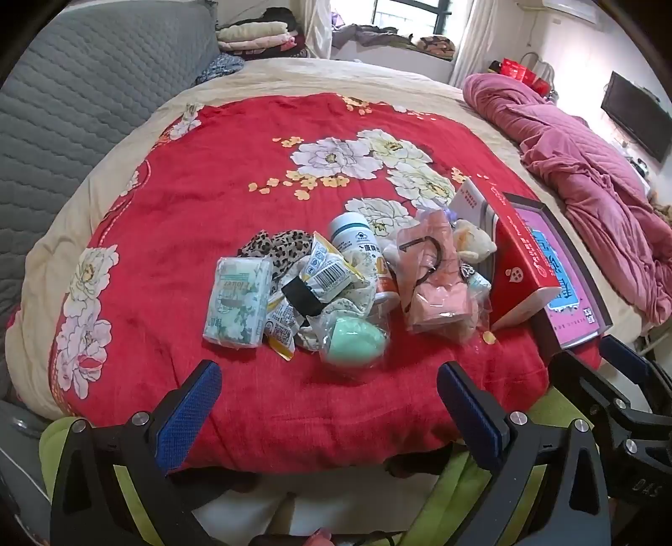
Q1. What distance is there between the green sponge @ (355, 342) and point (373, 372)?
A1. Approximately 45 mm.

Q2. What distance is there between point (245, 171) and point (522, 293)?
A2. Approximately 416 mm.

Q3. What distance is there between point (406, 403) and point (529, 380)?
A3. Approximately 171 mm.

Q4. What distance is there between point (377, 350) and point (547, 209)?
A4. Approximately 522 mm.

Q5. What's the range from the camera to point (373, 372)?
A5. Roughly 218 mm.

